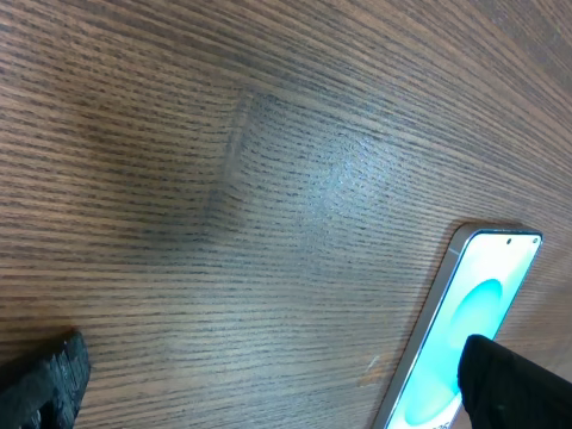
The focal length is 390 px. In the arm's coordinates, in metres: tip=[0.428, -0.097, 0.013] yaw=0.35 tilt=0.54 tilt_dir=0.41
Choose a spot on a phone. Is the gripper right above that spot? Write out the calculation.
Phone: pixel (491, 252)
Spot straight below the gripper: (229, 293)
Offset right in the image ≈ 0.129 m
Offset up in the image ≈ -0.018 m, ignoring height (the point only appears above the landing spot because of the viewpoint)
Image right, in the arm's axes = (cos(yaw), sin(yaw)) = (cos(0.35), sin(0.35)) = (0.939, 0.343)
Image up, in the arm's axes = (-sin(yaw), cos(yaw)) = (-0.343, 0.939)
Move = offset right · image right + offset up · image up = 0.129 · (0.939, 0.343) + (-0.018) · (-0.343, 0.939) = (0.127, 0.027) m
Target = tip + move = (0.428, -0.097) + (0.127, 0.027) = (0.555, -0.070) m
Distance to move = √(0.127² + 0.027²) = 0.130 m
Lined up (within 0.02 m)? 0.130 ≥ 0.02, so no
